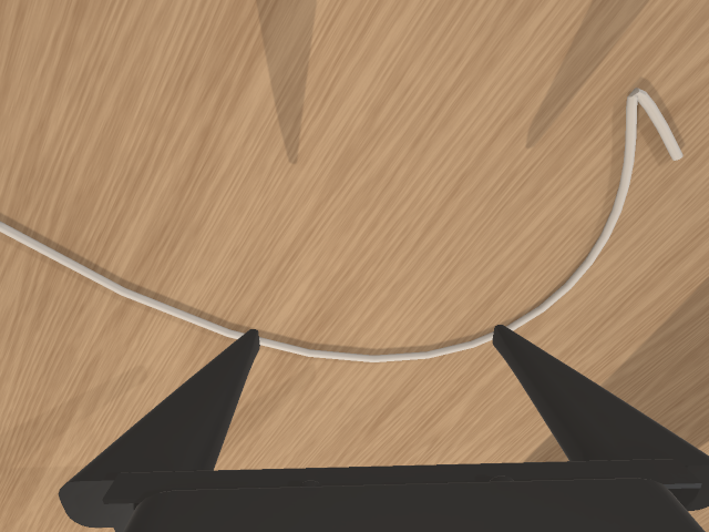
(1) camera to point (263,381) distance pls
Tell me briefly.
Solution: Somewhere near 18.4 cm.
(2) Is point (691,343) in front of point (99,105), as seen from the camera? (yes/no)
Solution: no
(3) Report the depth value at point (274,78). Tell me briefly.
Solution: It's 12.9 cm away.
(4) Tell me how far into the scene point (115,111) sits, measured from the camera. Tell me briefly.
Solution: I'd say 13.0 cm.
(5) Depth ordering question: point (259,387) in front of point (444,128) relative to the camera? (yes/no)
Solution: no
